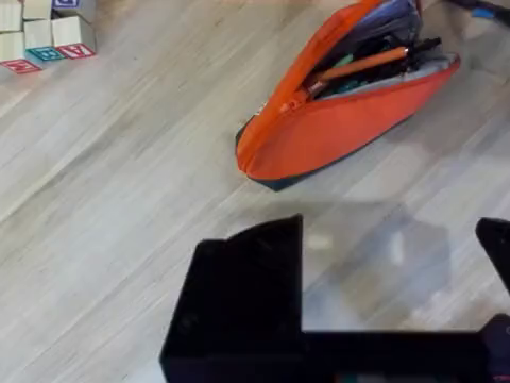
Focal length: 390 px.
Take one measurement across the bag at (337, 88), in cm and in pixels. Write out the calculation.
True span ≈ 22.1 cm
Opposite edges: (237, 159), (420, 31)
Apparent span = sqrt((420 - 237)^2 + (159 - 31)^2) = 223 px
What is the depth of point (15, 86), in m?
0.432
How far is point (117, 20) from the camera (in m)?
0.436
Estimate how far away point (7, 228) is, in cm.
41.8
